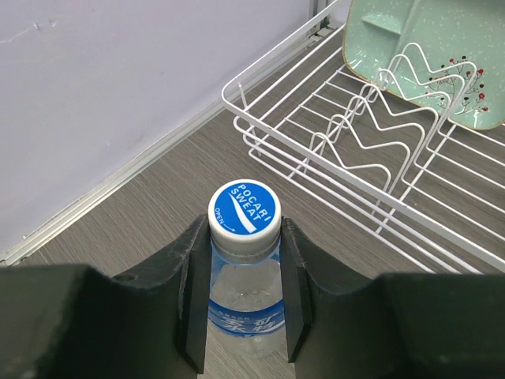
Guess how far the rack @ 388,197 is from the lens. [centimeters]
22.8 centimeters
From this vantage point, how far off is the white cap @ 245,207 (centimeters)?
12.2 centimeters
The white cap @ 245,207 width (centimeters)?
2.7 centimeters
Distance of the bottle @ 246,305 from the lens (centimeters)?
15.3 centimeters
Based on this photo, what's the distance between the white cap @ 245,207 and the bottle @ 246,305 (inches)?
2.3 inches
